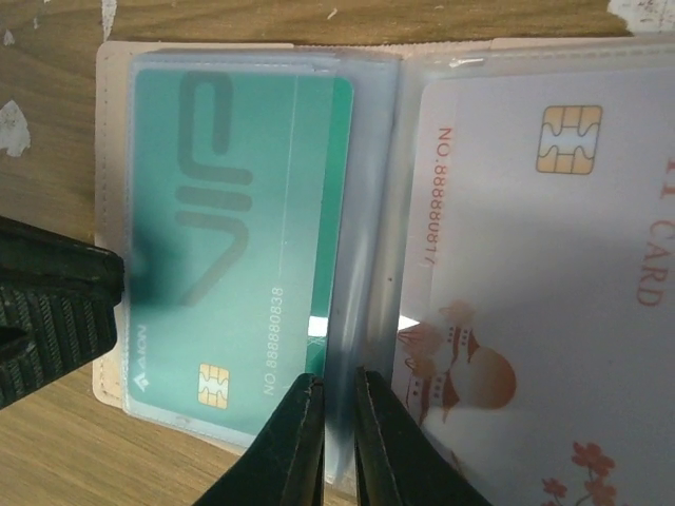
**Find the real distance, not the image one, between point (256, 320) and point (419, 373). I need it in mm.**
38 millimeters

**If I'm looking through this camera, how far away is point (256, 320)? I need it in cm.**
9.6 centimeters

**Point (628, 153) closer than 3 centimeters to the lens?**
no

